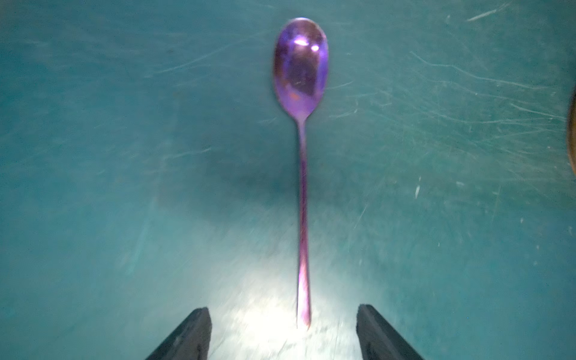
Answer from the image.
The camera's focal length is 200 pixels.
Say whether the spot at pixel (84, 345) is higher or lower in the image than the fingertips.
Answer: The spot at pixel (84, 345) is lower in the image.
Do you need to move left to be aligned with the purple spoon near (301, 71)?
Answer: No.
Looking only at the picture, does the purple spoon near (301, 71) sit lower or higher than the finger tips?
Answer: In the picture, the purple spoon near (301, 71) appears higher than the finger tips.
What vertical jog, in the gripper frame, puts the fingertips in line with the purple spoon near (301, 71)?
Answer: It's 0.095 meters up in the gripper's frame.
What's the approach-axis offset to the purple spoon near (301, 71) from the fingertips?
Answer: Still 0.108 meters.
